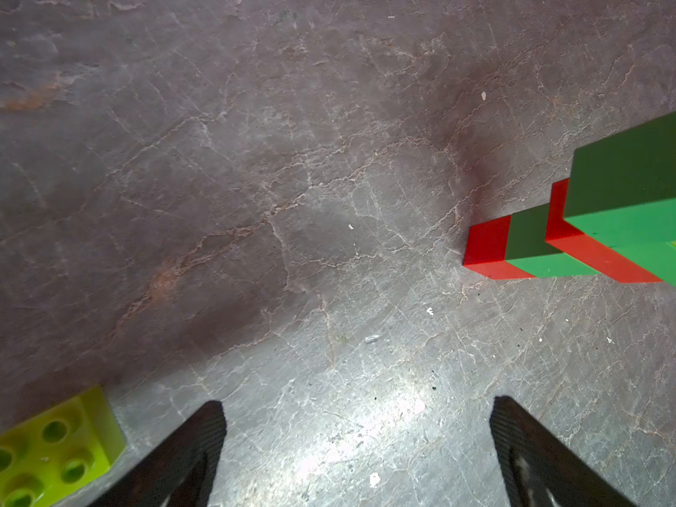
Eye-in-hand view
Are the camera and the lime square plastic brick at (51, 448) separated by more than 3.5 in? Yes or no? yes
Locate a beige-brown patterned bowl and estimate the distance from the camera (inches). There isn't a beige-brown patterned bowl in this view.
